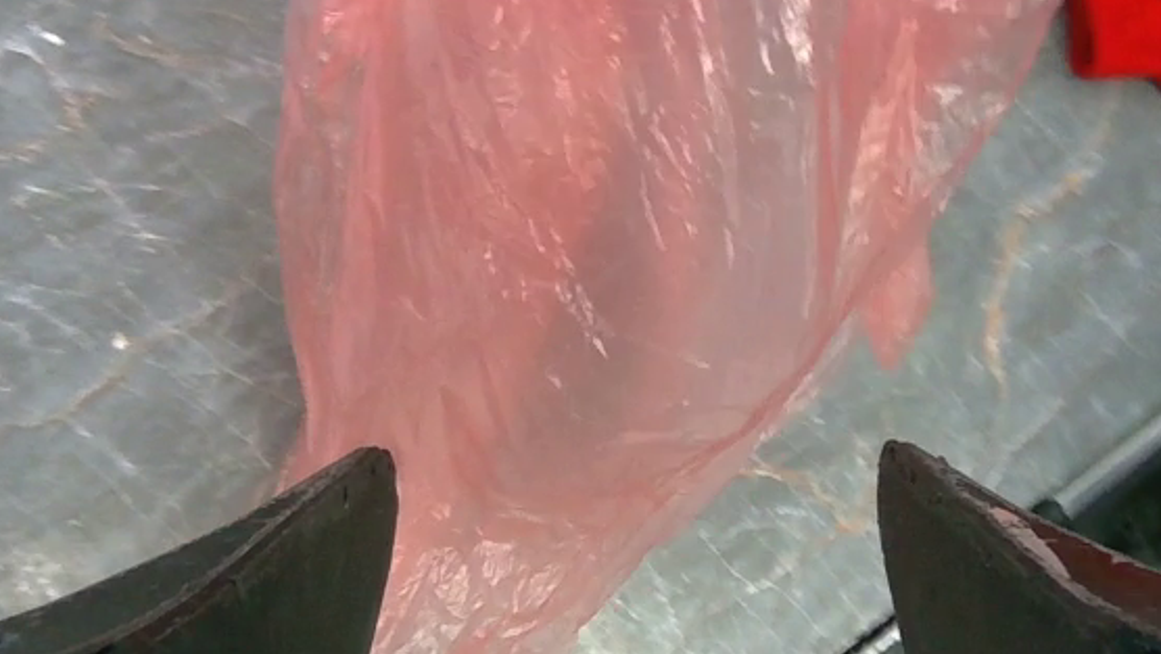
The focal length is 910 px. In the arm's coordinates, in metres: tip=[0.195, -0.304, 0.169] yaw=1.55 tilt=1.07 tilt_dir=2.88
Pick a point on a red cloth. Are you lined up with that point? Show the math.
Red cloth: pixel (1149, 30)
Spot straight below the gripper: (446, 475)
Gap right in the picture ≈ 0.323 m
Gap up in the picture ≈ 0.207 m
Picture right, in the arm's axes = (cos(yaw), sin(yaw)) = (cos(1.55), sin(1.55)) = (0.021, 1.000)
Picture up, in the arm's axes = (-sin(yaw), cos(yaw)) = (-1.000, 0.021)
Move = gap right * picture right + gap up * picture up = 0.323 * (0.021, 1.000) + 0.207 * (-1.000, 0.021) = (-0.200, 0.327) m
Target = tip + move = (0.195, -0.304) + (-0.200, 0.327) = (-0.005, 0.023) m
Distance to move = sqrt((-0.200)^2 + 0.327^2) = 0.383 m
Lined up (within 0.02 m)? 0.383 >= 0.02, so no
